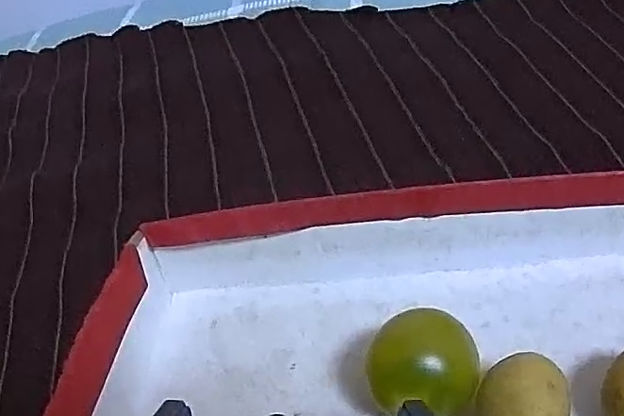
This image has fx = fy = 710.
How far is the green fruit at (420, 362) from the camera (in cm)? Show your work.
Real size ≈ 3.2 cm
Endpoints: (367, 362), (479, 362)
Size in pixels = 479 - 367 = 112 px
Distance = focal length × real size / size in pixels = 710 × 3.2 / 112 = 20.3 cm
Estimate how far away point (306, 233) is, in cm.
24.3
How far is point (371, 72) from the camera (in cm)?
36.9
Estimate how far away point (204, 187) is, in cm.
32.4
